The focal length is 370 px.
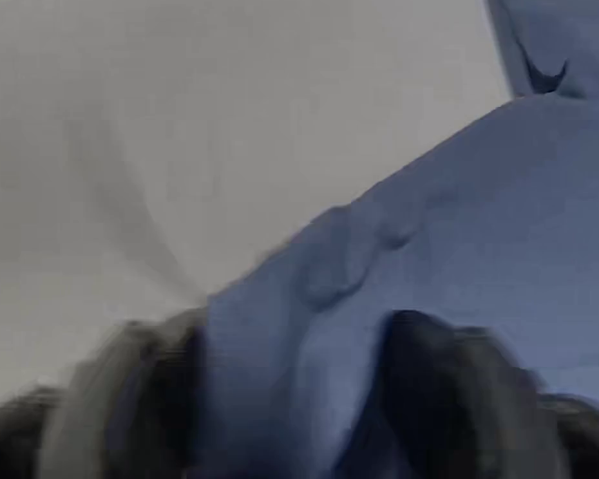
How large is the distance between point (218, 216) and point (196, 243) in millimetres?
13

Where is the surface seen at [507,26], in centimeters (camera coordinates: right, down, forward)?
(12.9, -12.4, 17.3)

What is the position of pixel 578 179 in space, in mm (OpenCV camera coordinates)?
(148, -24, 156)

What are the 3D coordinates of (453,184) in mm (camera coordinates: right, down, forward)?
(71, -23, 158)

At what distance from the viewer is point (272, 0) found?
0.573 ft

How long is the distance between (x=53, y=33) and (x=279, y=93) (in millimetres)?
160

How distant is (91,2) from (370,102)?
19.6 centimetres

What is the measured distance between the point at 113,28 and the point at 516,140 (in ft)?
0.77

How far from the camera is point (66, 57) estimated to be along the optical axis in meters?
0.16

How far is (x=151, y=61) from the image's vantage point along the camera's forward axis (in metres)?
0.16

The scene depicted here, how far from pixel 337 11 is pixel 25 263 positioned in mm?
203

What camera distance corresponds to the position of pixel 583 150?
0.522 feet

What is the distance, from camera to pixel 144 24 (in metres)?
0.17

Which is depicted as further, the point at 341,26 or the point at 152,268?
the point at 341,26

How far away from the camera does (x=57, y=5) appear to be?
0.18 metres

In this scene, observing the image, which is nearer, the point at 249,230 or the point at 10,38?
the point at 249,230

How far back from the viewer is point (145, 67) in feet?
0.52

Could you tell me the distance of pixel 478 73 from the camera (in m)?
0.16

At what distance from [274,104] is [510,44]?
14.5cm

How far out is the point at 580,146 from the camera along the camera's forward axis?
0.523ft
